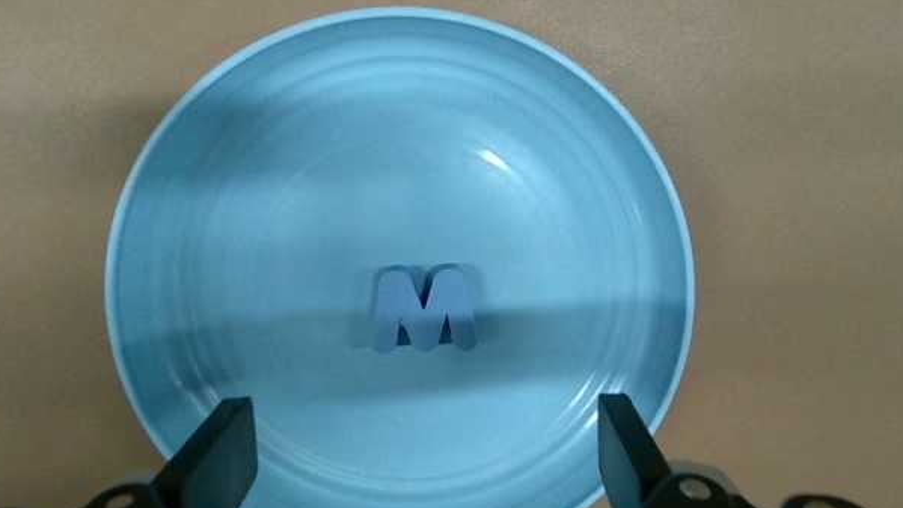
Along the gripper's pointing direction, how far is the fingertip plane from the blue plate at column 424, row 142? 5.5 centimetres
